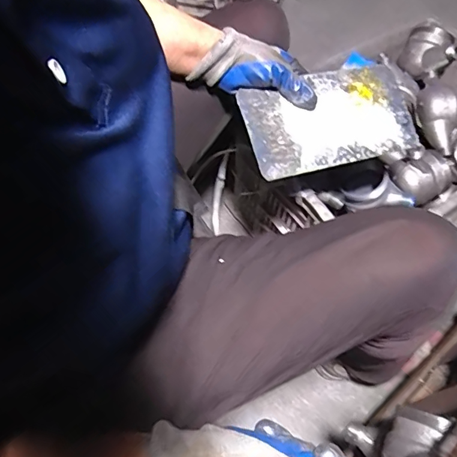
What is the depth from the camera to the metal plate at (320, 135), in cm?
56.4
